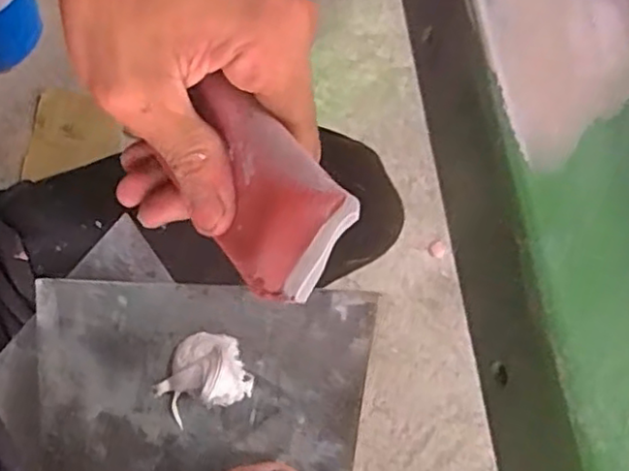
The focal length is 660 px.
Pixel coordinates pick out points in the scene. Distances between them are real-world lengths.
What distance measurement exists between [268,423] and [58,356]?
0.297ft

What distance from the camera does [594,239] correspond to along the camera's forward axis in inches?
9.74

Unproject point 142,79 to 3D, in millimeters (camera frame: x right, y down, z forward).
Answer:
(-59, -52, 212)

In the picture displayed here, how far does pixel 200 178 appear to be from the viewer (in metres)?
0.233

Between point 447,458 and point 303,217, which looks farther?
point 447,458

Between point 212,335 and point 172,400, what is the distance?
3.1cm

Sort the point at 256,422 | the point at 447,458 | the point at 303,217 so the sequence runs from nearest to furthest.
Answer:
the point at 303,217
the point at 256,422
the point at 447,458

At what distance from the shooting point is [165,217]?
10.13 inches

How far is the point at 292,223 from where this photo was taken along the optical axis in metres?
0.215

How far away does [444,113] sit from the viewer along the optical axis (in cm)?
29.2

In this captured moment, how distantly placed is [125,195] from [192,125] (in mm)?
55

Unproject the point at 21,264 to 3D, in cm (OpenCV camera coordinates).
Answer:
(-20.8, 2.0, 43.4)

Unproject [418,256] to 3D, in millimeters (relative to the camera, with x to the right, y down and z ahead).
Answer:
(116, 25, 868)

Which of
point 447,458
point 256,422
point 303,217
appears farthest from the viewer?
point 447,458

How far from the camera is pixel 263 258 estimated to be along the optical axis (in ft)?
0.729

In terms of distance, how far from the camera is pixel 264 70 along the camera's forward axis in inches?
8.56

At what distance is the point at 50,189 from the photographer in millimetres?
461

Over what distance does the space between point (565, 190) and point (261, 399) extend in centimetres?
13.6

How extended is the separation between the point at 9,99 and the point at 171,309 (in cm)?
68.5

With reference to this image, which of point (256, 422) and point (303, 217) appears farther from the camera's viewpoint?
point (256, 422)

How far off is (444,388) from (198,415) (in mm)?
586

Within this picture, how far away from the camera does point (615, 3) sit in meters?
0.278
